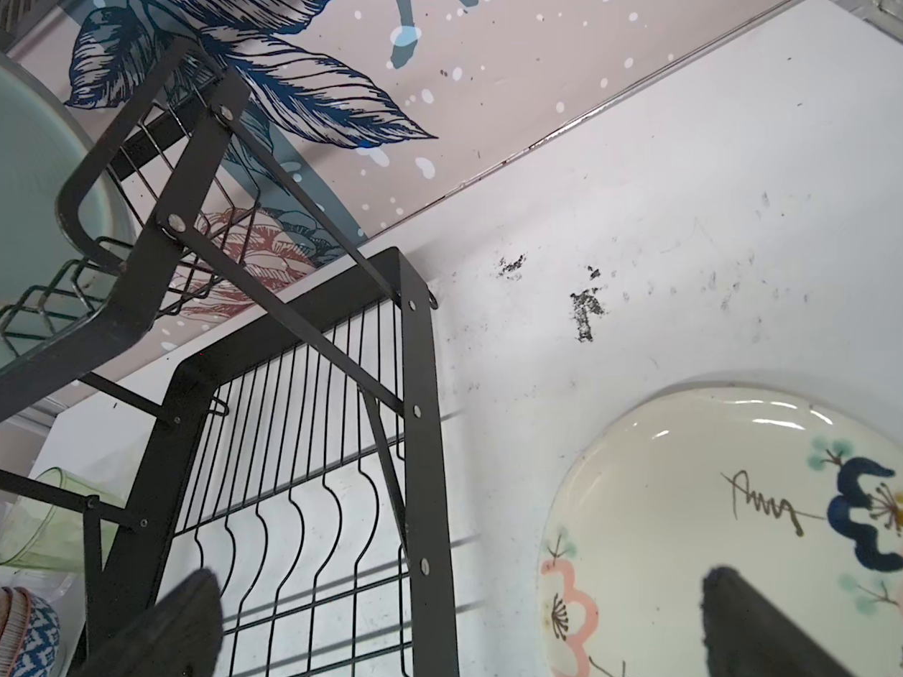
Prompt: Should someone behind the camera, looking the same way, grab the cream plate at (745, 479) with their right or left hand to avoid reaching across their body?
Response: right

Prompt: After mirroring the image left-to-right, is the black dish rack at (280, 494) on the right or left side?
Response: right

